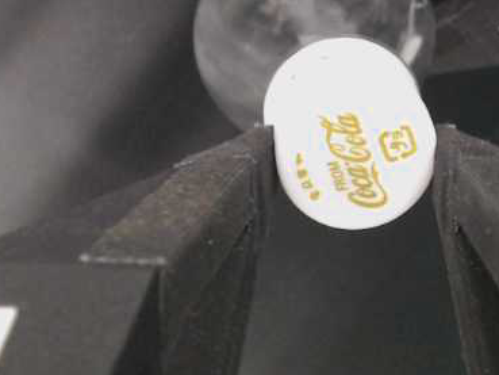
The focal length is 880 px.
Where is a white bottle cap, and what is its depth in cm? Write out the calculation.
Position in the image: (346, 113)
Opposite edges: (326, 39), (376, 226)
Size in the image = sqrt((376 - 326)^2 + (226 - 39)^2) = 194 px
True size ≈ 4.0 cm
Distance = focal length * true size / size in the image = 880 * 4.0 / 194 = 18.1 cm
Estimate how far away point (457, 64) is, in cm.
28.0
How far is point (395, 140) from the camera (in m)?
0.17
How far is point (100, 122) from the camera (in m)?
0.36
